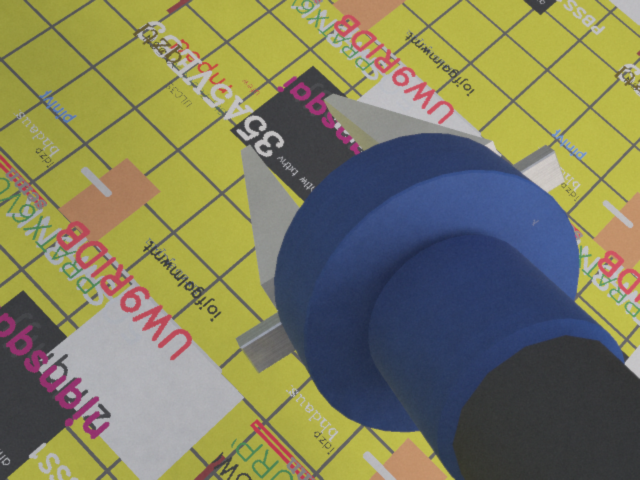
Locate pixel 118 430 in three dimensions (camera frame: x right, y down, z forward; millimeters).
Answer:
(-98, 93, 447)

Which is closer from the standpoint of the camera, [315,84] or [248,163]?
[248,163]

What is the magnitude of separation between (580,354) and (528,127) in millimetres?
380

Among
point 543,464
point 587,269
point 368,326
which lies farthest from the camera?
point 587,269

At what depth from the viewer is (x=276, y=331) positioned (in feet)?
0.90

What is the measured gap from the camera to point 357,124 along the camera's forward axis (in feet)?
1.10

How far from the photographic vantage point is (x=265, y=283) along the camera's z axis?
0.894 ft

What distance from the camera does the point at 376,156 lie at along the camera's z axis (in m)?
0.25

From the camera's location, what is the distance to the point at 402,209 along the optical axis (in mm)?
235

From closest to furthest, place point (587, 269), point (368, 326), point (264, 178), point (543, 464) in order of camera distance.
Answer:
1. point (543, 464)
2. point (368, 326)
3. point (264, 178)
4. point (587, 269)

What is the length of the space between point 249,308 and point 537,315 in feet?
0.95

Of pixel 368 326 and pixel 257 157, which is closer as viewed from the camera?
pixel 368 326

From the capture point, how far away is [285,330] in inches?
10.54

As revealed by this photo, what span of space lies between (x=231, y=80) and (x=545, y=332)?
1.204 ft

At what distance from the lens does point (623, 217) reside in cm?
54.6

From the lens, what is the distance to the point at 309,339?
24.4 centimetres

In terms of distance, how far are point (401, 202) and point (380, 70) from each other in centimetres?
33.9

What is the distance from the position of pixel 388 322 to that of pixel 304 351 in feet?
0.09

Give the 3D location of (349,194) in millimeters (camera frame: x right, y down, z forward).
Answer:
(8, -12, 243)

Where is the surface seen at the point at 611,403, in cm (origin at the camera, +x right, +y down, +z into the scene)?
(5.9, 3.3, 18.5)

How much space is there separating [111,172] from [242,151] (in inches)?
6.18

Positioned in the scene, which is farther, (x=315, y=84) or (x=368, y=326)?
(x=315, y=84)

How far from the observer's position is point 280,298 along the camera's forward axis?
0.857ft
